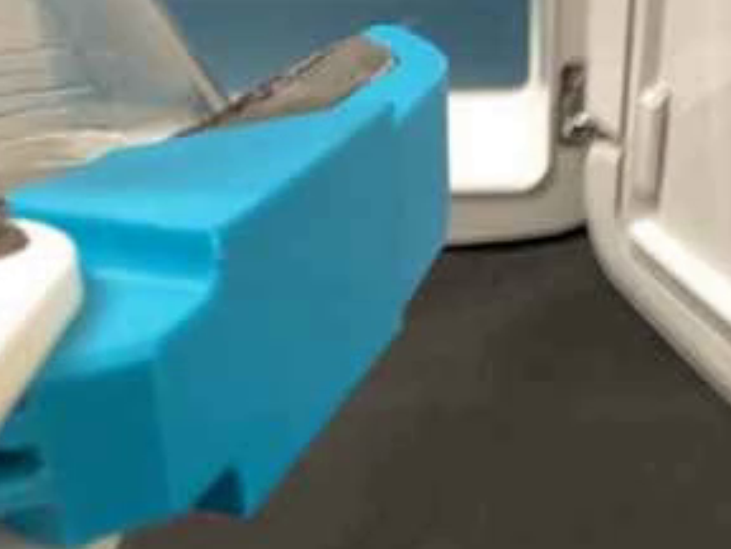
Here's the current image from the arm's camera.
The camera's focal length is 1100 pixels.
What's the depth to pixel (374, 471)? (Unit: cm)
Maybe 33.6 centimetres.
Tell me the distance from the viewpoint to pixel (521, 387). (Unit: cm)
Estimated at 36.1 centimetres.
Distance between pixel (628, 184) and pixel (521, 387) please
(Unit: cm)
It comes to 7.9 centimetres.
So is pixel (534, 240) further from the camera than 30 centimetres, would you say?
Yes
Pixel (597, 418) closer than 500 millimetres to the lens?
Yes
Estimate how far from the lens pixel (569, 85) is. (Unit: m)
0.398 metres.
